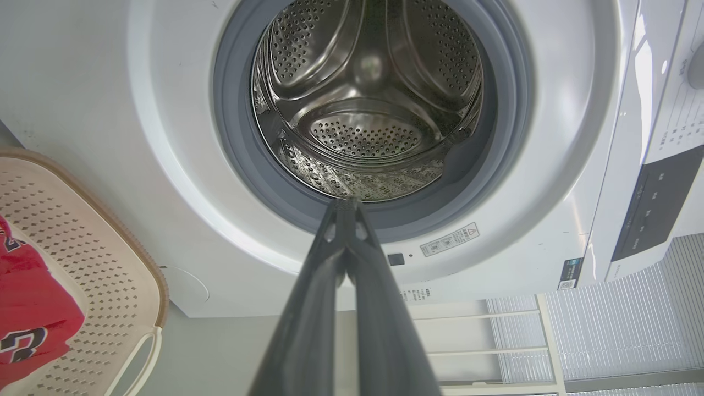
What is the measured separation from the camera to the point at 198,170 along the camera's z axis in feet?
1.169

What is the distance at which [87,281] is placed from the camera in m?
0.394

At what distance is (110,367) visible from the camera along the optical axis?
1.104 feet

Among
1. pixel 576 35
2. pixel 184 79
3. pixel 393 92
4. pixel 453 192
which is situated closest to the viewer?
pixel 576 35

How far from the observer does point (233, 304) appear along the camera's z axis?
50.1 centimetres

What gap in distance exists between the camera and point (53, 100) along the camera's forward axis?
0.303 meters

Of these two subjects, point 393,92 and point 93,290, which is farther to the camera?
point 393,92

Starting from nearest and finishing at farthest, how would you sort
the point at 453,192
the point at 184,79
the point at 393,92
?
the point at 184,79 → the point at 453,192 → the point at 393,92

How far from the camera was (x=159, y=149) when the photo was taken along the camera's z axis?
0.330 meters

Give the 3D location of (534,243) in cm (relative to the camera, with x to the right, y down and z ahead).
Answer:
(23.6, 6.7, 34.4)

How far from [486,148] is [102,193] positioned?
0.514 meters

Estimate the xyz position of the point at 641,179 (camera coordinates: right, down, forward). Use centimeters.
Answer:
(32.3, -1.4, 28.8)

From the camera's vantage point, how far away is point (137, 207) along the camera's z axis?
0.382 meters

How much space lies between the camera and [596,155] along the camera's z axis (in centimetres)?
27.5

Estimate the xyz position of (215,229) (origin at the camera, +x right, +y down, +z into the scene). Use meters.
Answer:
(-0.193, 0.054, 0.389)

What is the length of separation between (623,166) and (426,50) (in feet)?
1.395

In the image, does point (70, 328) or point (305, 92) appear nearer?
point (70, 328)

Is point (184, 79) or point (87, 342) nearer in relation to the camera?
point (184, 79)

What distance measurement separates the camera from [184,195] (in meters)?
0.362

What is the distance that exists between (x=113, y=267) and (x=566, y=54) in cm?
60.2

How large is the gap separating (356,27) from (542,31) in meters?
0.418

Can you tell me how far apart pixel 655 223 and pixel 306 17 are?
2.230ft

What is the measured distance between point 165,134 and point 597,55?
460 millimetres
